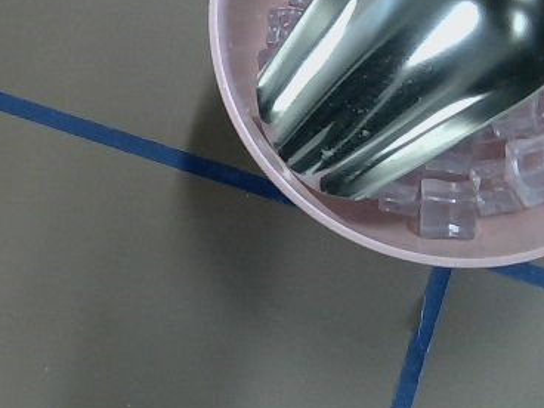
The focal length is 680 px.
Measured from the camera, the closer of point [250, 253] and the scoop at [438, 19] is the scoop at [438, 19].
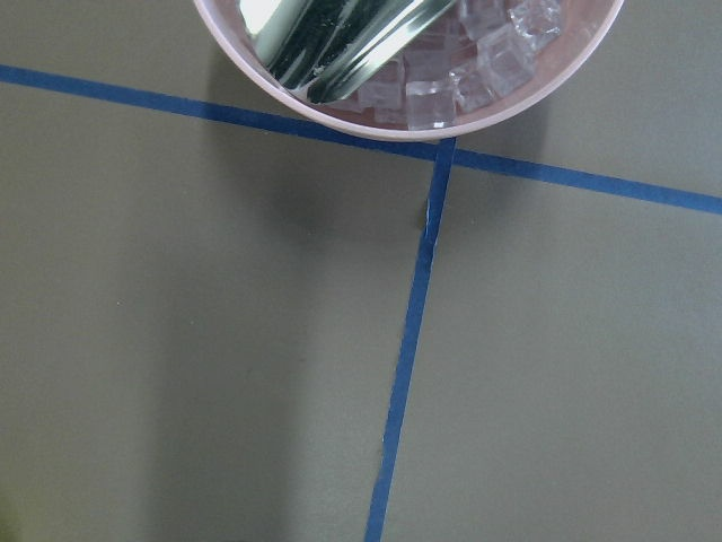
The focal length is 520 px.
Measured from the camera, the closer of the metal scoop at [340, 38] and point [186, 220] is the metal scoop at [340, 38].
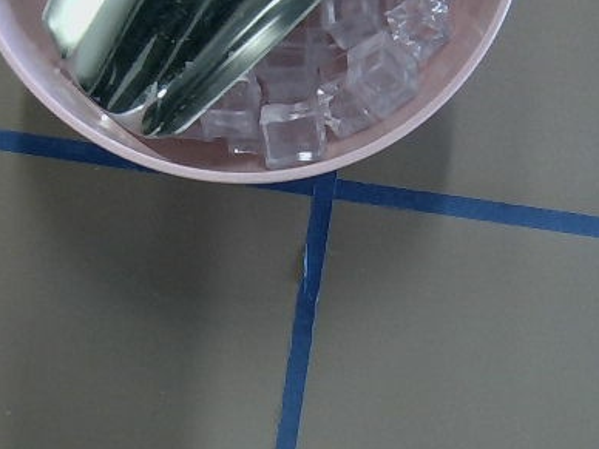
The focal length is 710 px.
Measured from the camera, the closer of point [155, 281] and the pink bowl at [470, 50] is the pink bowl at [470, 50].
